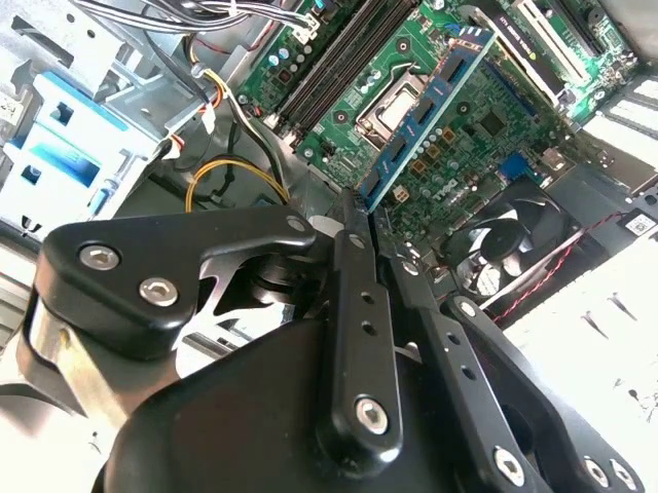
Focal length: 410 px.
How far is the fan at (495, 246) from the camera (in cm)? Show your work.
True span ≈ 8.8 cm
Edges: (457, 276), (553, 202)
Apparent span = √((553 - 457)² + (276 - 202)²) = 121 px
Depth = focal length × true span / apparent span = 410 × 8.8 / 121 = 29.8 cm
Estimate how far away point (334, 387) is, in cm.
6.8
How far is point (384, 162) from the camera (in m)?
0.166
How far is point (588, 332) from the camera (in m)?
0.493
